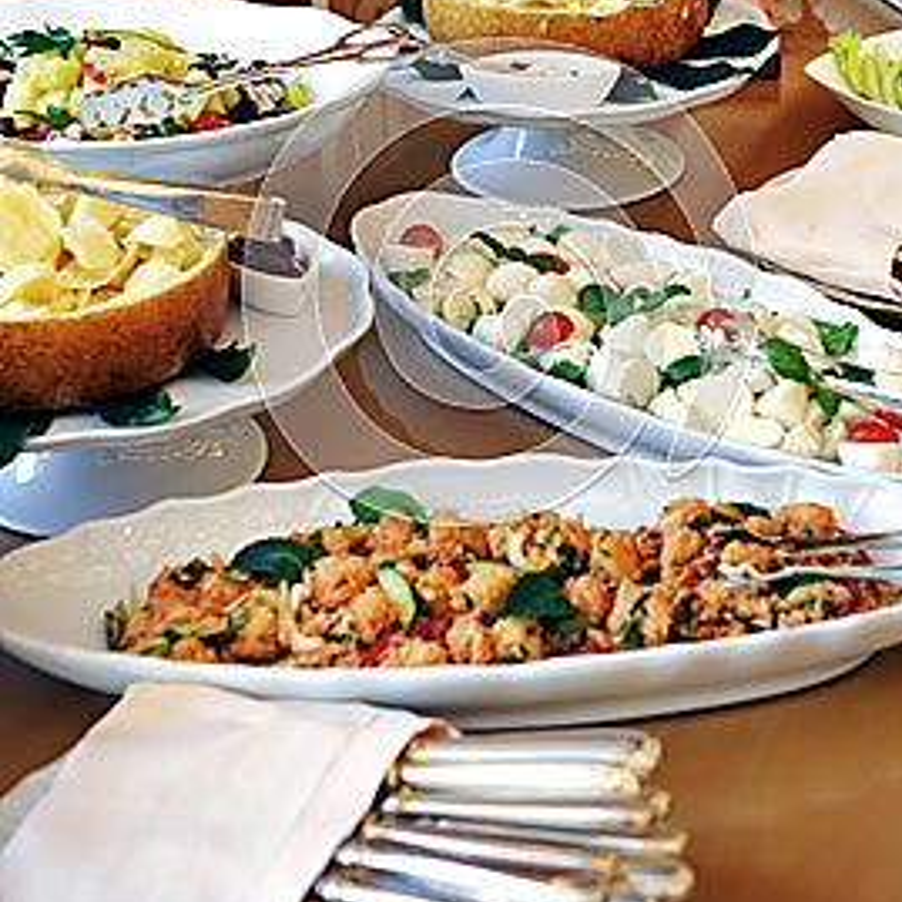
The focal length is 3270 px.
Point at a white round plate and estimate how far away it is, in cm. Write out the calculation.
Pixel: (611, 108)
Edge pixels: (387, 92), (776, 51)
Size in the image = sqrt((776 - 387)**2 + (92 - 51)**2) = 391 px
Real size ~ 30.0 cm
Depth = focal length * real size / size in the image = 3270 * 30.0 / 391 = 250.9 cm
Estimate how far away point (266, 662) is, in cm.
203.5
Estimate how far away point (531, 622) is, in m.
2.037
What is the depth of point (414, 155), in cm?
245.6
